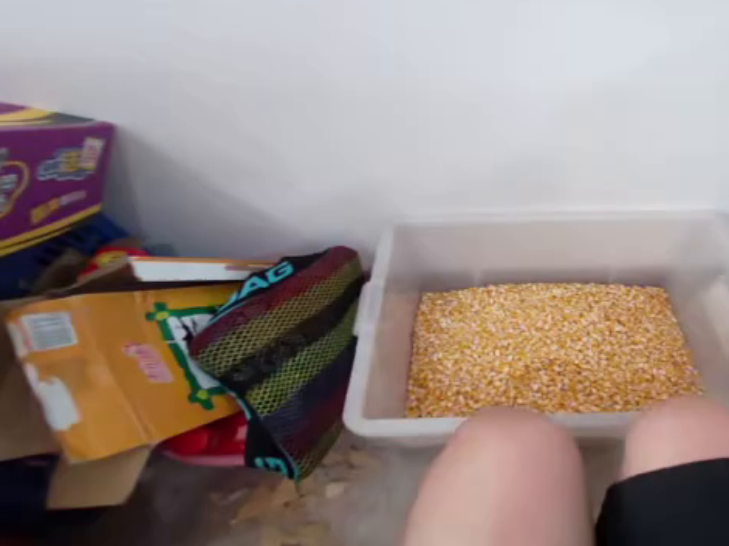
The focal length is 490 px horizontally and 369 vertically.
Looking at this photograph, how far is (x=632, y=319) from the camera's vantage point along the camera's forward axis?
765 mm

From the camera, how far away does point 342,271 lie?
76.5 centimetres

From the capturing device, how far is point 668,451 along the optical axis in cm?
32.3

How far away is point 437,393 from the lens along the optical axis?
0.750 m

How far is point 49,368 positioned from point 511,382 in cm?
51.2

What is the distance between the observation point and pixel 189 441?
617 mm

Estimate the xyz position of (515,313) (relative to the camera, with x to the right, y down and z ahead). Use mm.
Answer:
(248, 91, 787)

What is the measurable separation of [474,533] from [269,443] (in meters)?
0.337

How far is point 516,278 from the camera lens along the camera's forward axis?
85.0 centimetres

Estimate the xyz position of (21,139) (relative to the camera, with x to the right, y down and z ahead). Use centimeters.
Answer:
(-27.9, -15.5, 51.0)

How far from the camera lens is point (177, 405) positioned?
60.7 cm

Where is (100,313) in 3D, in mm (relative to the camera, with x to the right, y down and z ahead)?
(-257, 51, 615)

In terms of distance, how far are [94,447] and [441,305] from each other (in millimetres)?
514

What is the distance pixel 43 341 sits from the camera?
57.3cm

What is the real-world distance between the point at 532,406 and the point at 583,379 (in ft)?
0.299

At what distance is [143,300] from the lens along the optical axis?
653 millimetres

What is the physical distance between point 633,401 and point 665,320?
21.9 cm
